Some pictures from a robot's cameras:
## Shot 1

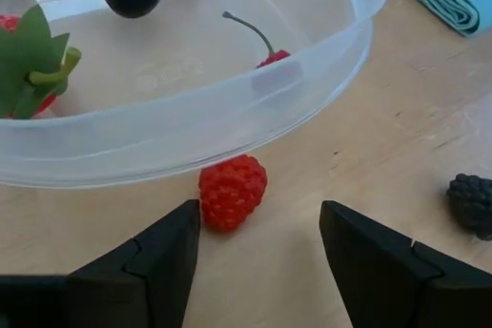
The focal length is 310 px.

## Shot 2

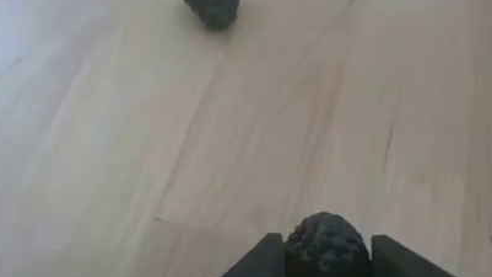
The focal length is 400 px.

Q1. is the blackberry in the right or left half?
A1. right

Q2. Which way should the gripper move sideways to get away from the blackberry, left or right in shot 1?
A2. left

